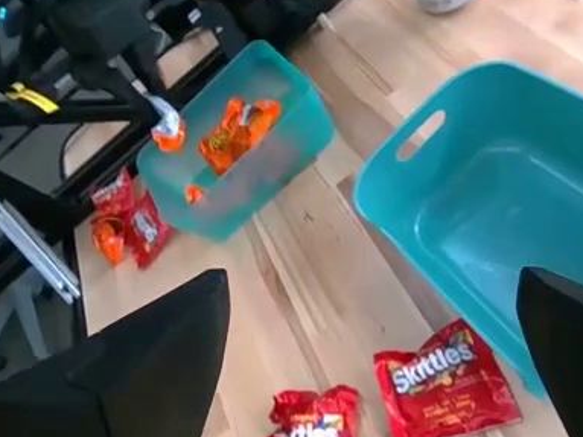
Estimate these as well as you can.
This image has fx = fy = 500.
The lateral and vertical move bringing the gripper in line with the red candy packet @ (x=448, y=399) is 6.4 cm to the right and 17.6 cm down.
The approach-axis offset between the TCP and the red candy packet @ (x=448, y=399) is 16.0 cm.
